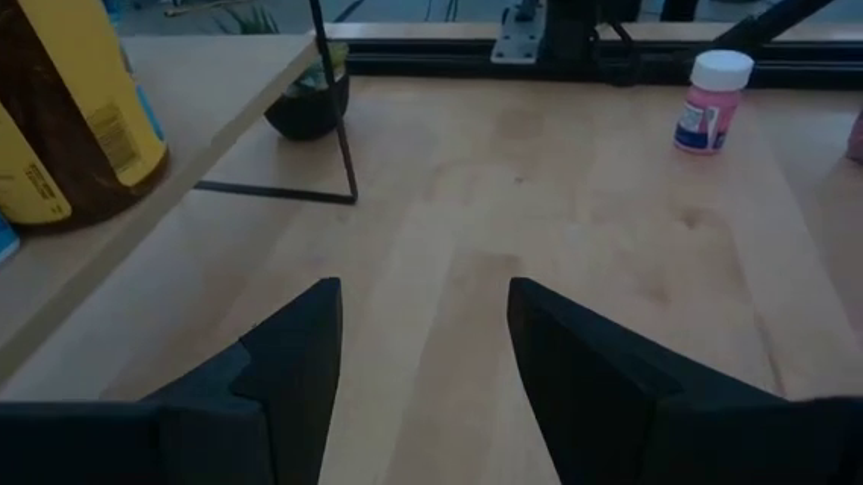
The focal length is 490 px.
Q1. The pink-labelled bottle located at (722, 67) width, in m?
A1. 0.037

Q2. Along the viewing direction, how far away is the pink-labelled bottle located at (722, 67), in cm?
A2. 37.3

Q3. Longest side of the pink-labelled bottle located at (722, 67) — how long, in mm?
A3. 83

